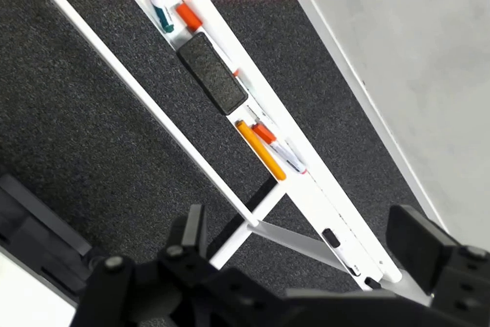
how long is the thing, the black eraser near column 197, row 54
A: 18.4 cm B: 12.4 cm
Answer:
B
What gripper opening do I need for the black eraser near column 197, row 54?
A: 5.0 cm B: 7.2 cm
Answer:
A
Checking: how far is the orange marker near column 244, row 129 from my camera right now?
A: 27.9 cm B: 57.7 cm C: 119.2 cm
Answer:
B
